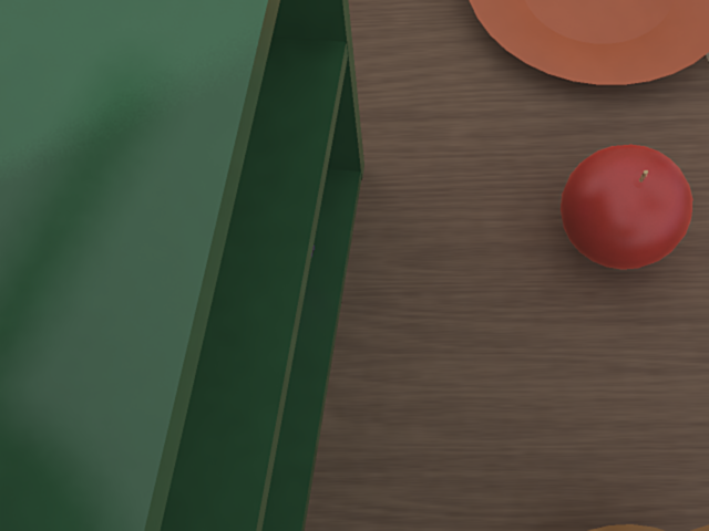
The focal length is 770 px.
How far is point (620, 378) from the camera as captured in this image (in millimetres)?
490

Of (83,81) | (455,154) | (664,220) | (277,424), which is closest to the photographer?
(83,81)

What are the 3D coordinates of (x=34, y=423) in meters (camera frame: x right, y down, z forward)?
(-0.081, 0.040, 0.196)

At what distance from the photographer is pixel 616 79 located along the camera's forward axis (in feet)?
1.817

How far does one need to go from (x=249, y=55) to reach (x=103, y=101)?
0.151ft

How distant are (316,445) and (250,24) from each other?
302mm

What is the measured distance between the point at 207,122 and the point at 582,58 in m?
0.415

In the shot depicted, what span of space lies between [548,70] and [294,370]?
28.3 cm

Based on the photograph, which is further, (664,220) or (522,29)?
(522,29)

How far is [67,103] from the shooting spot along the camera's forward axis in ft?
0.761

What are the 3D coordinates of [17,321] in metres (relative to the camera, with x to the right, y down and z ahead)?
(-0.091, 0.015, 0.207)

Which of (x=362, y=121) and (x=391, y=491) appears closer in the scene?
(x=391, y=491)

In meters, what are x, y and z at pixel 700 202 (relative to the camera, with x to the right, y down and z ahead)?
(0.239, -0.043, 0.532)

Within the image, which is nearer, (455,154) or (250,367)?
(250,367)

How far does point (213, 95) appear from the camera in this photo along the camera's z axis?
0.754 ft

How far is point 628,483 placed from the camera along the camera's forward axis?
467mm

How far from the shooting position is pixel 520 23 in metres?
0.582

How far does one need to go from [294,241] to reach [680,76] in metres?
0.360

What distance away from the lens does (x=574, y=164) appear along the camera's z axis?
54.8 centimetres

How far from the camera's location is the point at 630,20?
1.919ft

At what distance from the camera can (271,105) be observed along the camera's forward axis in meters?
0.397

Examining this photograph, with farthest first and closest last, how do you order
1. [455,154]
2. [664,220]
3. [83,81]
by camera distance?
[455,154]
[664,220]
[83,81]

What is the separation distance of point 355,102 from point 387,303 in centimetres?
13.6
